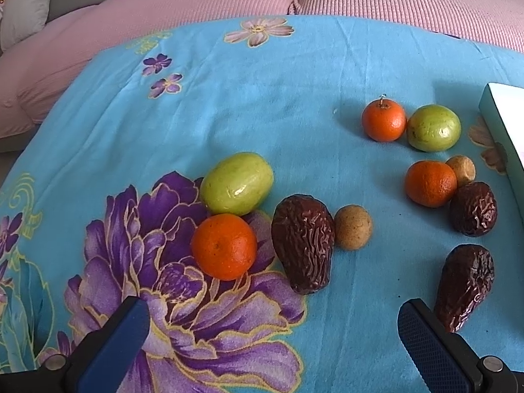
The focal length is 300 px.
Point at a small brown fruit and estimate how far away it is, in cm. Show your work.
Location: (351, 220)
Edges: (353, 204), (353, 250)
Span in pixels = 250 - 204 = 46 px
Physical span ≈ 2.6 cm
Depth = focal length * physical span / span in pixels = 300 * 2.6 / 46 = 17.0 cm
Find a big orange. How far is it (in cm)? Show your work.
Location: (224, 245)
Edges: (205, 219), (243, 273)
Span in pixels = sqrt((243 - 205)^2 + (273 - 219)^2) = 66 px
Physical span ≈ 3.7 cm
Depth = focal length * physical span / span in pixels = 300 * 3.7 / 66 = 16.8 cm
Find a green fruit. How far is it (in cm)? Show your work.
Location: (237, 183)
Edges: (210, 211), (263, 159)
Span in pixels = sqrt((263 - 210)^2 + (211 - 159)^2) = 74 px
Physical span ≈ 4.7 cm
Depth = focal length * physical span / span in pixels = 300 * 4.7 / 74 = 19.1 cm
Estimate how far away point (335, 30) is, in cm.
30.5
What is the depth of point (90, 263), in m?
0.19
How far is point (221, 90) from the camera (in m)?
0.27
